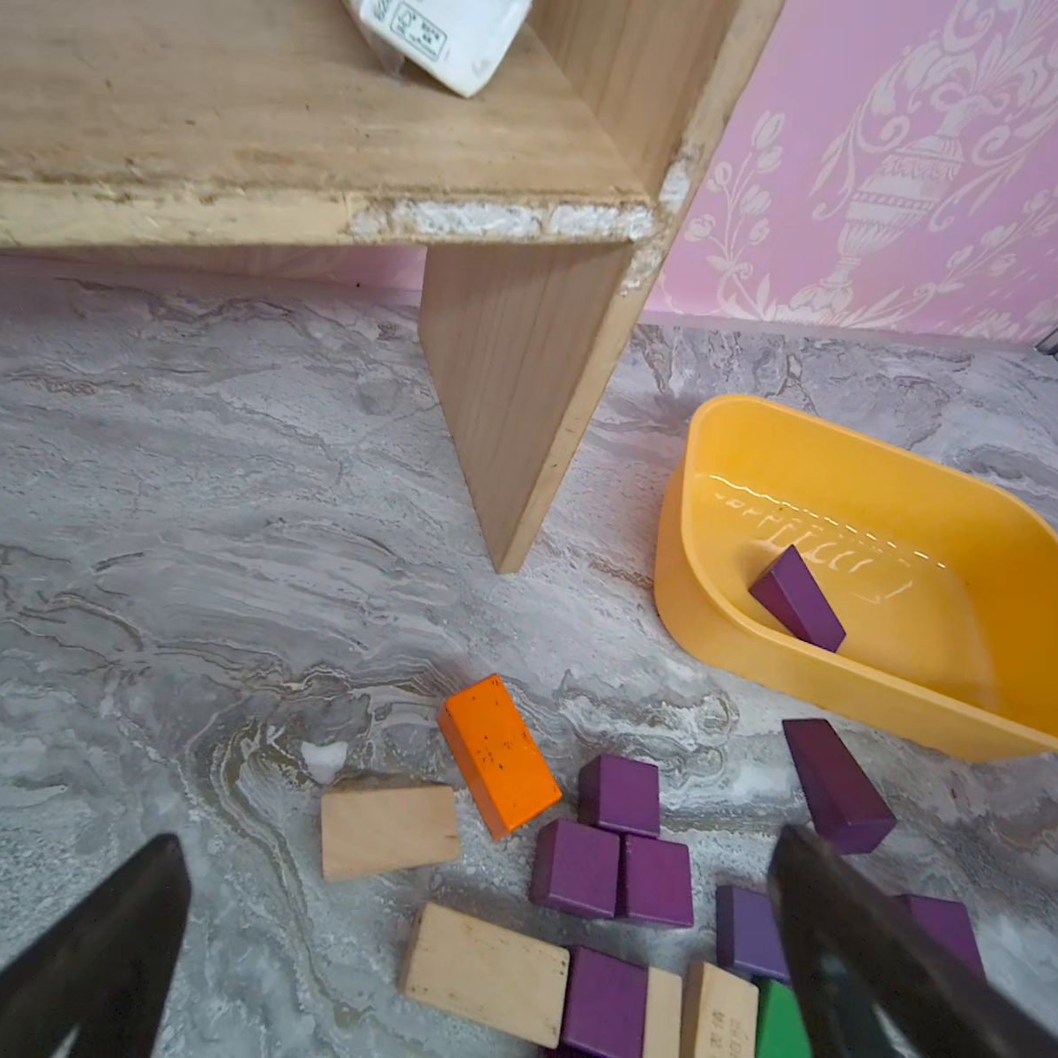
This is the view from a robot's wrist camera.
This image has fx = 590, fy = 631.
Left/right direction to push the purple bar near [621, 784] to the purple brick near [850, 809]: right.
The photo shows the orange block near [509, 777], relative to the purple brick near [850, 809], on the left.
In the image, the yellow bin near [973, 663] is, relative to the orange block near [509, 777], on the right.
